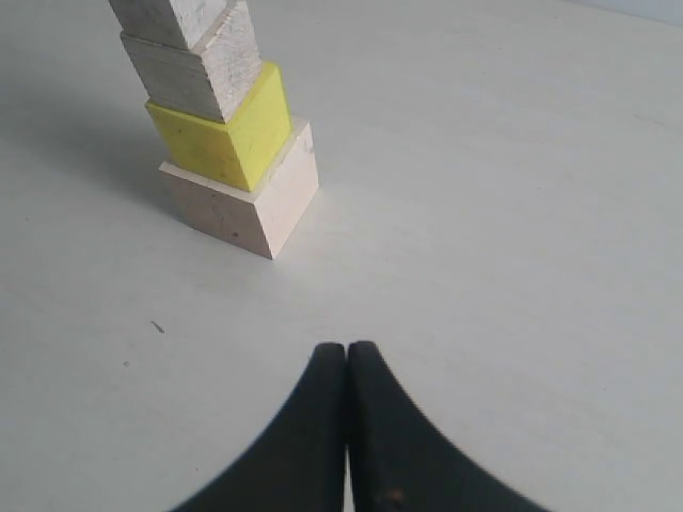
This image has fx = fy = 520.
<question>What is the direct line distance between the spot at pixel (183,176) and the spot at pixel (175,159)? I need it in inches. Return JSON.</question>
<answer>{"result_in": 0.5}</answer>
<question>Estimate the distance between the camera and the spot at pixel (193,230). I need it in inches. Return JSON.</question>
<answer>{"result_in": 17.1}</answer>
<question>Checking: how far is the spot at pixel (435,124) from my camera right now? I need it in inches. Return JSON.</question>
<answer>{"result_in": 18.9}</answer>
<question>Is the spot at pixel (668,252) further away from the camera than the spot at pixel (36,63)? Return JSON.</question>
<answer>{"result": false}</answer>
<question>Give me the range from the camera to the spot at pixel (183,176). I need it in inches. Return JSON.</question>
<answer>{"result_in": 14.5}</answer>
